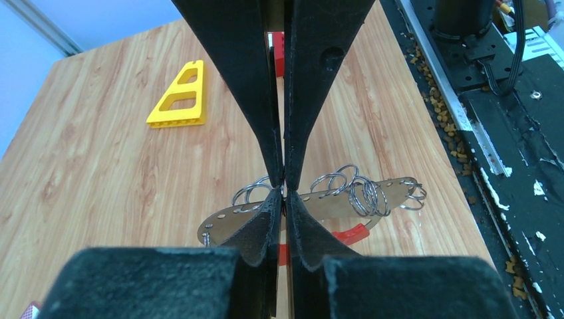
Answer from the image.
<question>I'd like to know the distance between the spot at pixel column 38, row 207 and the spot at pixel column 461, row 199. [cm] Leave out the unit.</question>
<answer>56.4</answer>
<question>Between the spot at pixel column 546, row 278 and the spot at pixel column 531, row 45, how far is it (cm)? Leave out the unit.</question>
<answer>26.5</answer>
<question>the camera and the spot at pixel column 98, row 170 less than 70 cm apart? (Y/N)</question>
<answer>Y</answer>
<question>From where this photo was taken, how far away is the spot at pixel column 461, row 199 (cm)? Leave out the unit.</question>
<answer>27.1</answer>
